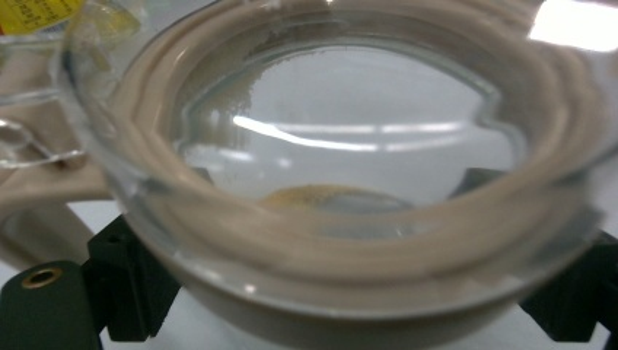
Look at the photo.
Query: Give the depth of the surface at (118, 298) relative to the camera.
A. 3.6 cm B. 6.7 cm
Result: B.
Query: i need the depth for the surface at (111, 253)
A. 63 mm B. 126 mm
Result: A.
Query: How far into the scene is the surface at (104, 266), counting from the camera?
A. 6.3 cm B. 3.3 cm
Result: A.
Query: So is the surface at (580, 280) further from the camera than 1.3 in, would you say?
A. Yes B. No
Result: A.
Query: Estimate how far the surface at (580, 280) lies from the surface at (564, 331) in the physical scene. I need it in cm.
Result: 1.4 cm
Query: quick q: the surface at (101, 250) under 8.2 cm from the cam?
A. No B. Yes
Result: B.
